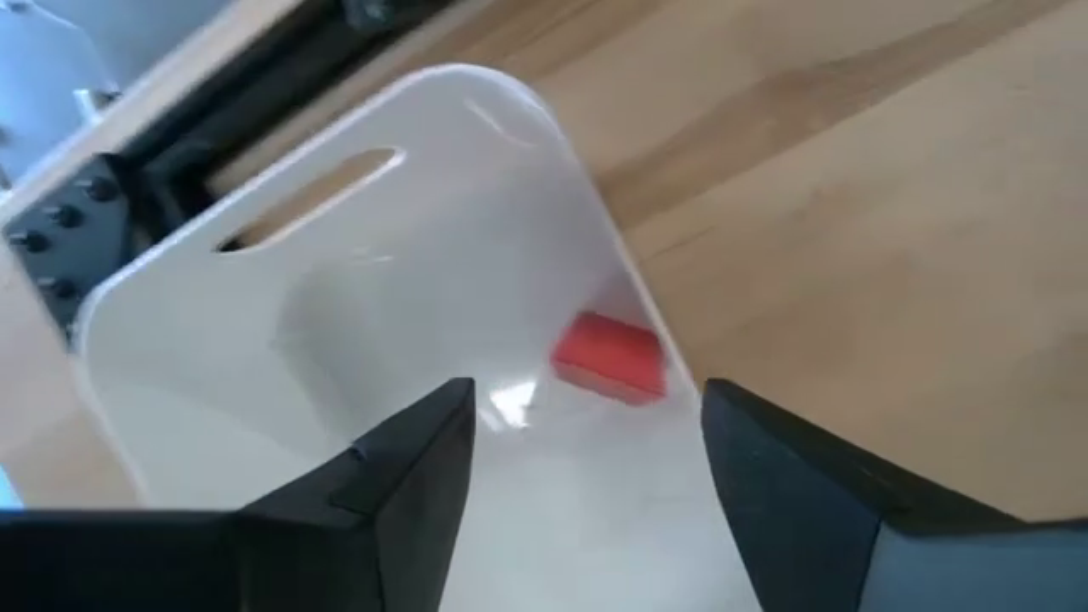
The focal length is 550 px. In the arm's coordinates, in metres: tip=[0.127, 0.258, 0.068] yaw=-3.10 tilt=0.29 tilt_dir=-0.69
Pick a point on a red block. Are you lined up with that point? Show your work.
Red block: pixel (607, 356)
Going straight down, the gripper lands at: (628, 336)
Error right in the picture ≈ -0.006 m
Error up in the picture ≈ -0.005 m
Picture right, in the arm's axes = (cos(yaw), sin(yaw)) = (cos(-3.10), sin(-3.10)) = (-0.999, -0.042)
Picture up, in the arm's axes = (-sin(yaw), cos(yaw)) = (0.042, -0.999)
Move = error right × picture right + error up × picture up = -0.006 × (-0.999, -0.042) + (-0.005) × (0.042, -0.999) = (0.006, 0.005) m
Target = tip + move = (0.127, 0.258) + (0.006, 0.005) = (0.133, 0.263) m
Length of the move = √(0.006² + 0.005²) = 0.008 m
Lined up (within 0.02 m)? 0.008 < 0.02, so yes
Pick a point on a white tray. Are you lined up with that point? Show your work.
White tray: pixel (306, 306)
Going straight down, the gripper lands at: (628, 336)
Error right in the picture ≈ -0.127 m
Error up in the picture ≈ 0.005 m
Picture right, in the arm's axes = (cos(yaw), sin(yaw)) = (cos(-3.10), sin(-3.10)) = (-0.999, -0.042)
Picture up, in the arm's axes = (-sin(yaw), cos(yaw)) = (0.042, -0.999)
Move = error right × picture right + error up × picture up = -0.127 × (-0.999, -0.042) + 0.005 × (0.042, -0.999) = (0.127, 0.000) m
Target = tip + move = (0.127, 0.258) + (0.127, 0.000) = (0.254, 0.258) m
Length of the move = √(0.127² + 0.000²) = 0.127 m
Lined up (within 0.02 m)? 0.127 ≥ 0.02, so no
